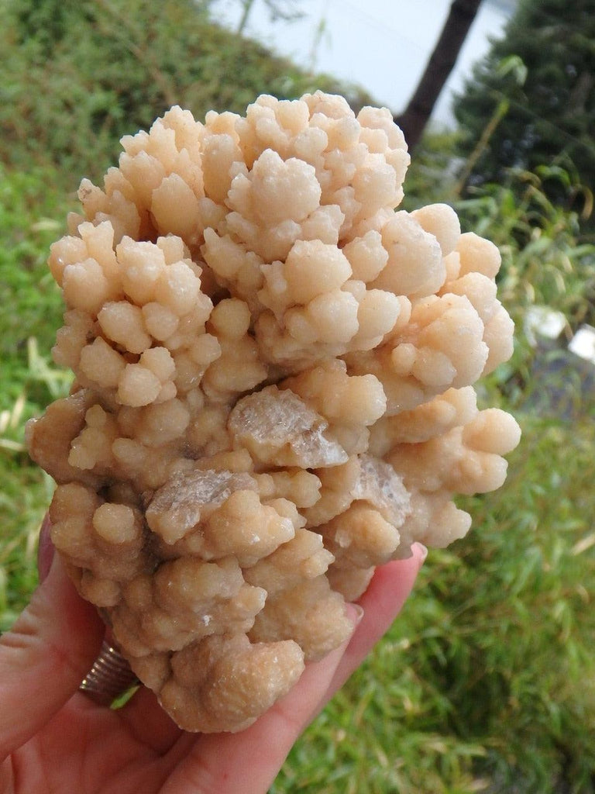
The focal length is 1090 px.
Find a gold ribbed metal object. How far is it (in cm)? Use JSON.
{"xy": [108, 675], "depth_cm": 28.1}
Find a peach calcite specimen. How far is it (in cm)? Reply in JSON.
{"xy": [261, 392], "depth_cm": 23.0}
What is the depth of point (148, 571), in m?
0.234
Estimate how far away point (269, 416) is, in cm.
22.7
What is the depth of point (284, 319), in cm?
22.0
